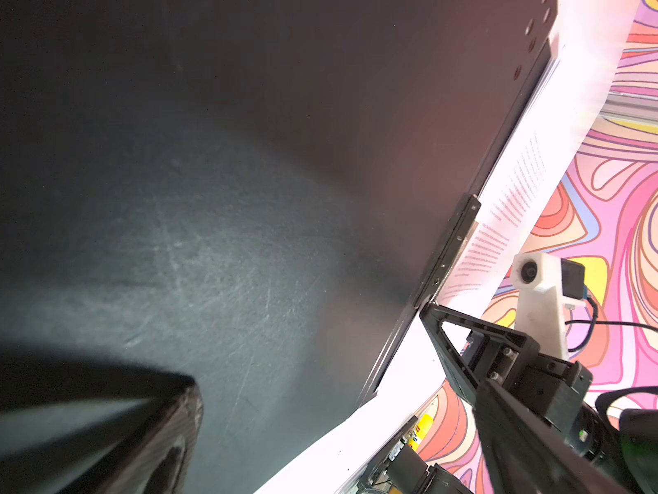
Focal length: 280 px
The point at (x=385, y=115) sits 3.8 in from the camera.
The distance from the camera to the point at (x=546, y=160) is 15.1 in.
Along the camera's viewing axis, the point at (x=641, y=205) is 22.2 in out.
In this image, the depth of the point at (x=566, y=427) is roughly 8.0 in.
Of the two, the point at (x=436, y=57) and the point at (x=649, y=239), the farther is the point at (x=649, y=239).
